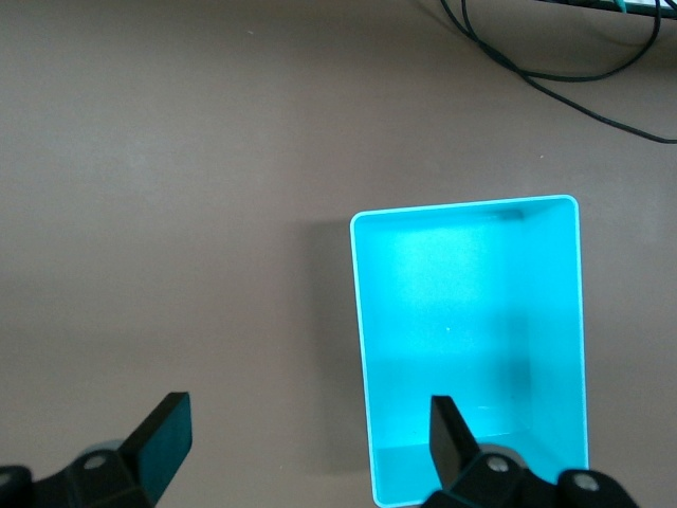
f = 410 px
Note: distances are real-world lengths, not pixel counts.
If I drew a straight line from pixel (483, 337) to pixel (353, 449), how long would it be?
224 millimeters.
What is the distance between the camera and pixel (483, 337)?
530 millimeters.
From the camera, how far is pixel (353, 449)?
531 millimeters.
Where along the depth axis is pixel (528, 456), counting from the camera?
502 millimeters.
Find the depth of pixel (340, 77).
502 millimeters.
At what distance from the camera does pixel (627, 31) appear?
518 millimeters.
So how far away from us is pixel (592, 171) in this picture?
526 millimeters.
